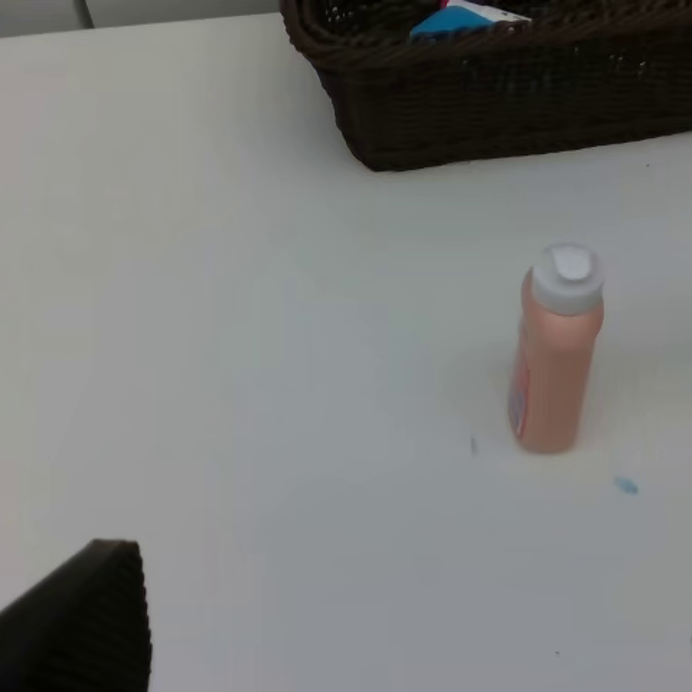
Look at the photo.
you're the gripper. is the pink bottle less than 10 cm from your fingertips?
no
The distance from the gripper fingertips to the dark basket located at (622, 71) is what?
43.7 cm
